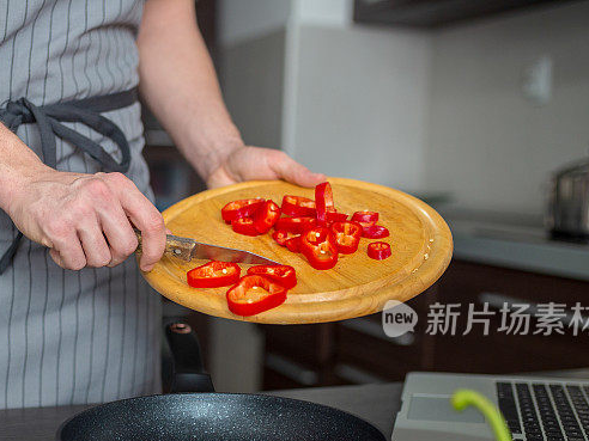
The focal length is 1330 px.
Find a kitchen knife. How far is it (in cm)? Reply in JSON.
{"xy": [205, 251], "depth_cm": 124.9}
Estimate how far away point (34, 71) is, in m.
1.315
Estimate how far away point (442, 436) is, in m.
1.075
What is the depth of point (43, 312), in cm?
138.1
